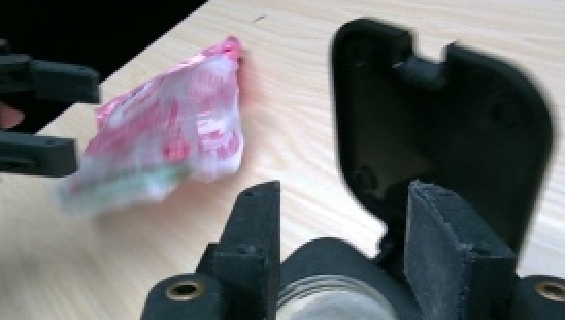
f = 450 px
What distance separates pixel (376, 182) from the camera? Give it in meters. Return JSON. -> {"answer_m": 0.159}
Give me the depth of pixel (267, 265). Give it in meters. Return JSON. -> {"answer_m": 0.073}
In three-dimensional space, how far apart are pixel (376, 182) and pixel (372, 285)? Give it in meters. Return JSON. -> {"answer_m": 0.037}
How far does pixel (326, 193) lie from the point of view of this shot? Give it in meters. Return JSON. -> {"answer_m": 0.299}
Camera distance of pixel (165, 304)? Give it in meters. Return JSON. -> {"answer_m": 0.066}
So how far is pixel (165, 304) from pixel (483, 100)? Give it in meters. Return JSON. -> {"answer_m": 0.083}
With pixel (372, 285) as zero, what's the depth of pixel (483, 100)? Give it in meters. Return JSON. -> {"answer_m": -0.052}
